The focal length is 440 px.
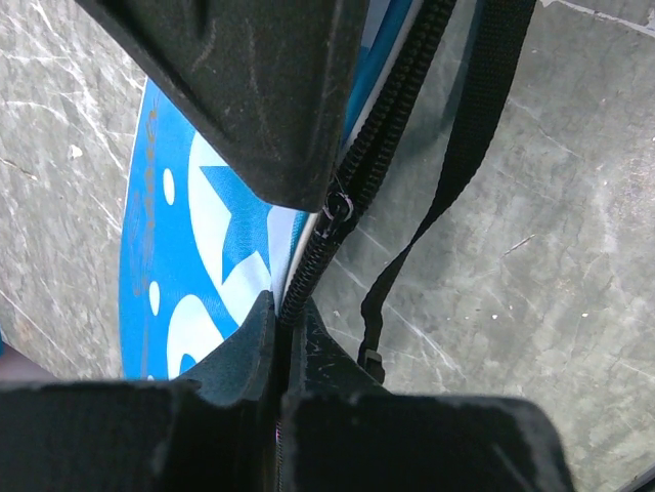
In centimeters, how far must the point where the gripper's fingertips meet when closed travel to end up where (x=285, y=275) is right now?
3.3

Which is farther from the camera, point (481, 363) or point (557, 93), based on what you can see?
point (481, 363)

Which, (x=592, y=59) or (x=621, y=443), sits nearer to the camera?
(x=592, y=59)

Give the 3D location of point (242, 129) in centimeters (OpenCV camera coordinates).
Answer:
(-1.4, -1.9, 7.2)

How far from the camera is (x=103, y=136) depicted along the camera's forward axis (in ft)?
1.018

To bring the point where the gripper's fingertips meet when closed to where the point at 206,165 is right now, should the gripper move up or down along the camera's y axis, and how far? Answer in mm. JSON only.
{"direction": "up", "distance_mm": 50}

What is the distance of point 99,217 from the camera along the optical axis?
35.3cm

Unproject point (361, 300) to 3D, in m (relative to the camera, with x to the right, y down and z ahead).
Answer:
(0.022, 0.035, 0.286)

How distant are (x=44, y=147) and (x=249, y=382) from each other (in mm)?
354

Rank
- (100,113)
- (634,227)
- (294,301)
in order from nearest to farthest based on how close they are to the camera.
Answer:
1. (294,301)
2. (634,227)
3. (100,113)

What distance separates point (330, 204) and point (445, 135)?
14.2cm

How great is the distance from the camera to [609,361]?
0.789 feet

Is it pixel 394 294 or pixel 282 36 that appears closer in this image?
pixel 282 36

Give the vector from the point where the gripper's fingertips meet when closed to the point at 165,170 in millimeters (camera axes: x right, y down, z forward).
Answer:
(-64, -53, 54)

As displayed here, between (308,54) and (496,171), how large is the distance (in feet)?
0.584

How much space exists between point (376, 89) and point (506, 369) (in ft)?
0.749

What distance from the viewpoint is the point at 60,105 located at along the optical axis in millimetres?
312

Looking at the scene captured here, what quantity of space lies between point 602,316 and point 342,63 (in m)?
0.227

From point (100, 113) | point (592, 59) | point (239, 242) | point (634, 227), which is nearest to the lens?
point (239, 242)

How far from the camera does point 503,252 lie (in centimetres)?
23.6

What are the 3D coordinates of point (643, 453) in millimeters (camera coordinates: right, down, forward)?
(181, 119, 257)

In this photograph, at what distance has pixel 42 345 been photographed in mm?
497

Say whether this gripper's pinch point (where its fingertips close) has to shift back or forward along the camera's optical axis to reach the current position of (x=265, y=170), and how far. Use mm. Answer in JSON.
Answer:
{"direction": "back", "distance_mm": 73}

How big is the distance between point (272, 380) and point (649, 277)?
8.38 inches

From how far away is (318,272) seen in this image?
0.108 metres

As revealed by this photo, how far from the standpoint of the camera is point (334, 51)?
6.2 cm

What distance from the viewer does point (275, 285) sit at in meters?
0.124
